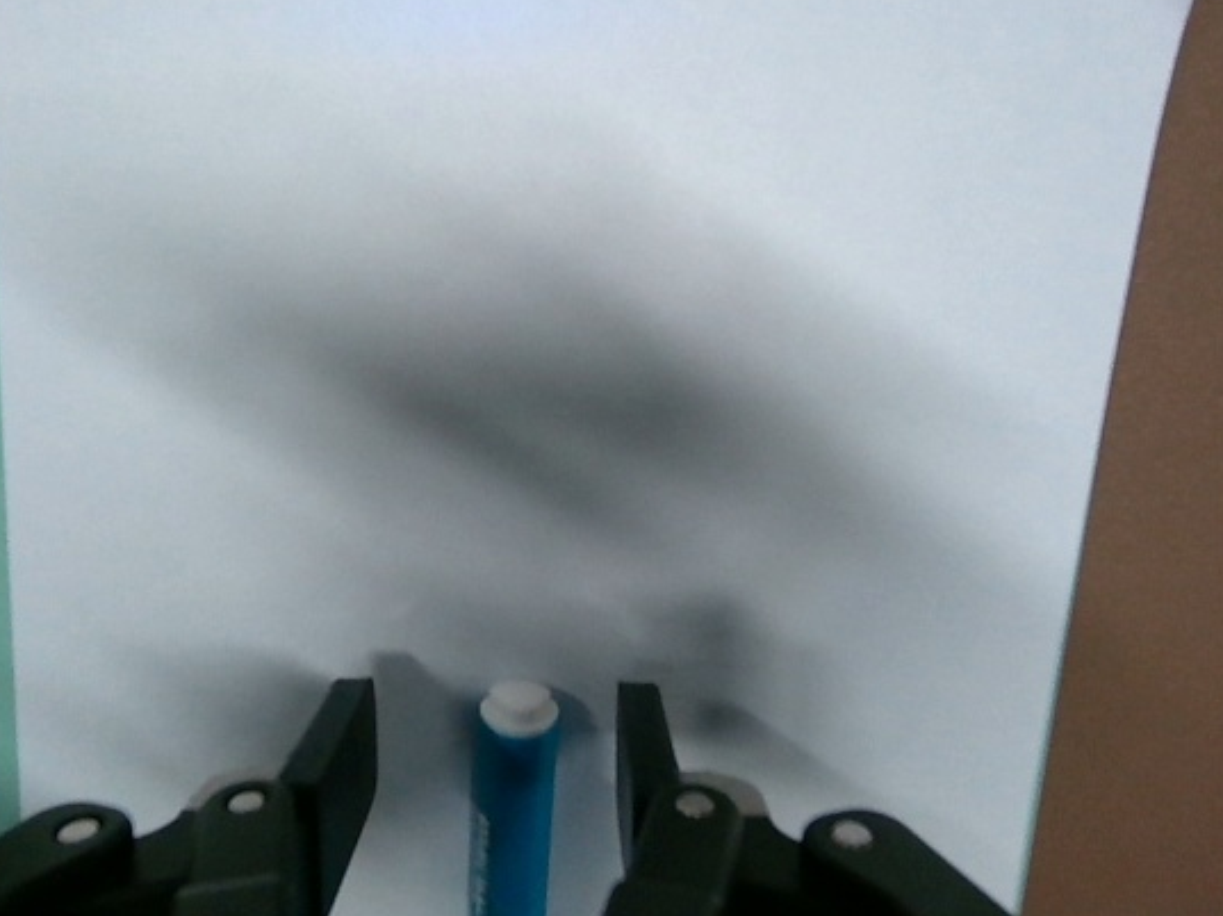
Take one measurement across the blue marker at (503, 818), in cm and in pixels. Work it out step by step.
True size ≈ 1.5 cm
Endpoints: (475, 816), (552, 823)
Size in pixels = √((552 − 475)² + (823 − 816)²) = 77 px
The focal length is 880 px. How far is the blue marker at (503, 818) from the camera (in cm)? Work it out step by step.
Depth = focal length × true size / size in pixels = 880 × 1.5 / 77 = 17.1 cm
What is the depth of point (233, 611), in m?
0.177
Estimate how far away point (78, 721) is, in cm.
18.3
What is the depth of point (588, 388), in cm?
16.6
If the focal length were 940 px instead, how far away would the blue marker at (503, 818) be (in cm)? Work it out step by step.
Depth = focal length × true size / size in pixels = 940 × 1.5 / 77 = 18.3 cm
